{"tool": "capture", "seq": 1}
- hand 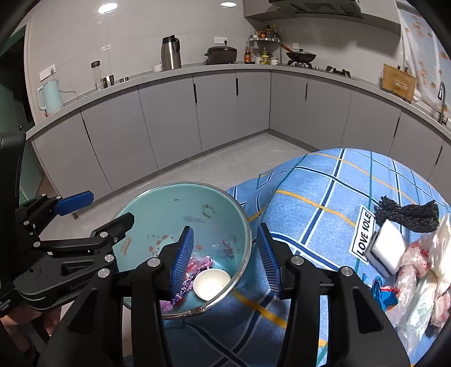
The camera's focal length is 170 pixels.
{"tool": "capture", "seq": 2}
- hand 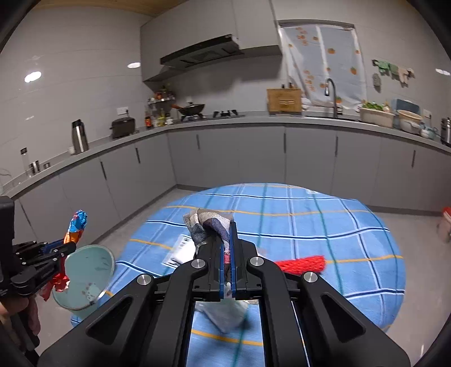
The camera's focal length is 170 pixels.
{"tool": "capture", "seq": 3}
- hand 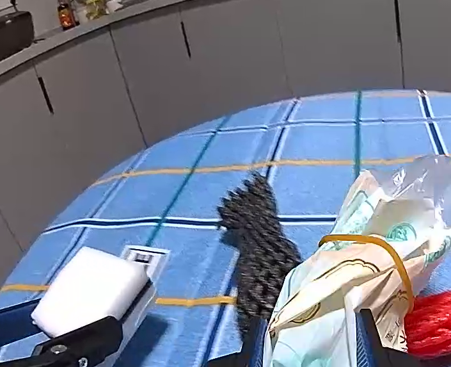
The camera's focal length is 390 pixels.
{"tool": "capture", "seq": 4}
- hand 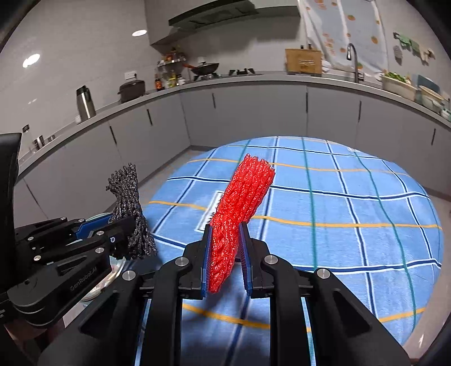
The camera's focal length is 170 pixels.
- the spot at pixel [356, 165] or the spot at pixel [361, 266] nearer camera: spot at pixel [361, 266]
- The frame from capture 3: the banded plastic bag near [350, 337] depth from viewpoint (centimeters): 10.5
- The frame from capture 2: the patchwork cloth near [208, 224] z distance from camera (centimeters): 11.6
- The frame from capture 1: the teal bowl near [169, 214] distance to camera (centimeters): 32.8
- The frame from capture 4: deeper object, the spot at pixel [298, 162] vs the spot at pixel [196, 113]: spot at pixel [196, 113]
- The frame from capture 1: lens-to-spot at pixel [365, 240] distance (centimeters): 16.4
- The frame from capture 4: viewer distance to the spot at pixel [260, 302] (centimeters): 15.6
